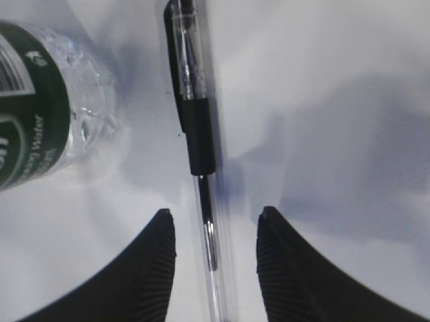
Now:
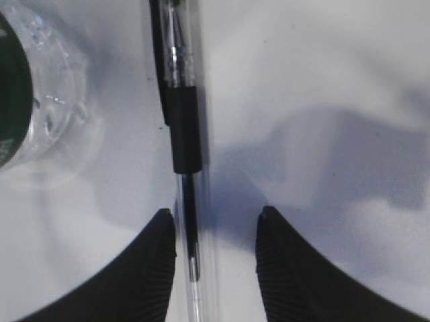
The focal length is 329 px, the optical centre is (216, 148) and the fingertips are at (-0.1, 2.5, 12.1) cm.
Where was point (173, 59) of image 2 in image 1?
[186, 75]
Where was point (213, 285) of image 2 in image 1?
[230, 274]
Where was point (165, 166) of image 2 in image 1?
[185, 167]
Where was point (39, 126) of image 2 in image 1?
[77, 134]
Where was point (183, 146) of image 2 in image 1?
[197, 151]
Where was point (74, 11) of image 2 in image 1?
[101, 36]
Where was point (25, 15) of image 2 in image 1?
[59, 41]
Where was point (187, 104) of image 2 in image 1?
[199, 114]
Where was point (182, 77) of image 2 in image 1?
[195, 91]
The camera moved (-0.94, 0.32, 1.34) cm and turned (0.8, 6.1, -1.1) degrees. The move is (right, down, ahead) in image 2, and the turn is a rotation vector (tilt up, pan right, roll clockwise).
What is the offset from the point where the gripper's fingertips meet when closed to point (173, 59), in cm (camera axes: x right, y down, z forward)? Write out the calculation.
Same point in image 1: (186, 75)
Lens distortion: small
Corrected for the turn = (186, 75) rotated by (-0.8, -6.1, 1.1) degrees = (152, 78)
Shift in x = 152 − 173 = -21 px
Pixels from centre = 152 − 216 = -64 px
Depth = (focal length × move right − pixels from centre × move ahead) ÷ shift = (329 × (-0.94) − (-64) × 1.34) ÷ (-21) = (-309.26 − (-85.76)) ÷ (-21) = -223.5 ÷ (-21) = 10.6 cm
Right of the camera = (x − centre x) × depth ÷ focal length = (173 − 216) × 10.6 ÷ 329 = -1.4 cm
Down from the camera = (y − centre y) × depth ÷ focal length = (59 − 148) × 10.6 ÷ 329 = -2.9 cm
From the fingertips = (right, down, depth) − fingertips = (-1.4, -2.9, 10.6) − (-0.1, 2.5, 12.1) = (-1.3, -5.4, -1.5) cm
Is that point where the fingertips would close? no
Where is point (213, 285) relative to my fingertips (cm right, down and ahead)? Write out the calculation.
Same point in image 1: (230, 274)
Lens distortion: small
Corrected for the turn = (230, 274) rotated by (-0.8, -6.1, 1.1) degrees = (192, 279)
Shift in x = 192 − 213 = -21 px
Pixels from centre = 192 − 216 = -24 px
Depth = (focal length × move right − pixels from centre × move ahead) ÷ shift = (329 × (-0.94) − (-24) × 1.34) ÷ (-21) = (-309.26 − (-32.16)) ÷ (-21) = -277.1 ÷ (-21) = 13.2 cm
Right of the camera = (x − centre x) × depth ÷ focal length = (213 − 216) × 13.2 ÷ 329 = -0.1 cm
Down from the camera = (y − centre y) × depth ÷ focal length = (285 − 148) × 13.2 ÷ 329 = 5.5 cm
From the fingertips = (right, down, depth) − fingertips = (-0.1, 5.5, 13.2) − (-0.1, 2.5, 12.1) = (0.0, 3.0, 1.1) cm
Is that point where the fingertips would close? no
